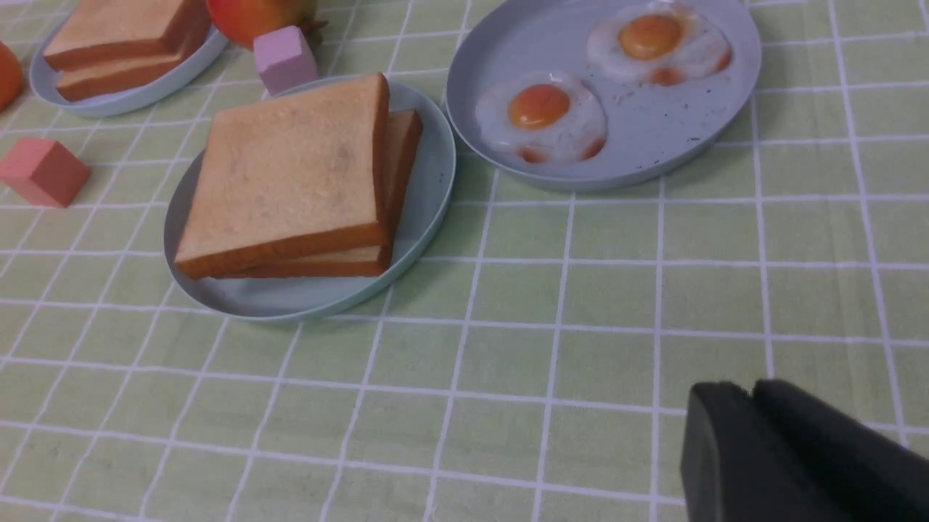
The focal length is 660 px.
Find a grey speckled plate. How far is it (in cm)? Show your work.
Pixel: (665, 120)
Endpoints: (446, 95), (750, 95)
Apparent size = 750 - 446 = 304 px
Physical size ≈ 17.9 cm
Depth = focal length × physical size / apparent size = 660 × 17.9 / 304 = 38.9 cm
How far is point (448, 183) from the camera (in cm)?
39.4
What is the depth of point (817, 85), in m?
0.38
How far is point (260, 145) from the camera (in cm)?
39.1
